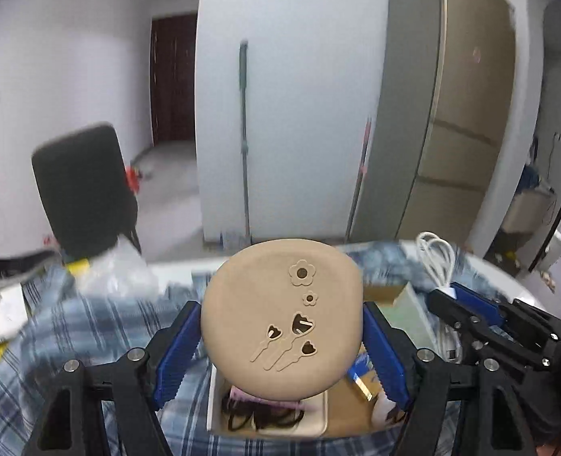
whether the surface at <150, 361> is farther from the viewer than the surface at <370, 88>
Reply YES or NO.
NO.
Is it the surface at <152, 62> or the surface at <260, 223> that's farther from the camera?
It would be the surface at <152, 62>.
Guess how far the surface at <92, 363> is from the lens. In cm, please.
16.1 cm.
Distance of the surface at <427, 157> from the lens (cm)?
Depth: 82.4 cm.
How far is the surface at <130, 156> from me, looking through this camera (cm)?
The camera is 270.1 cm from the surface at <130, 156>.
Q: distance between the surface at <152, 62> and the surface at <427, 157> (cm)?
~383.8 cm
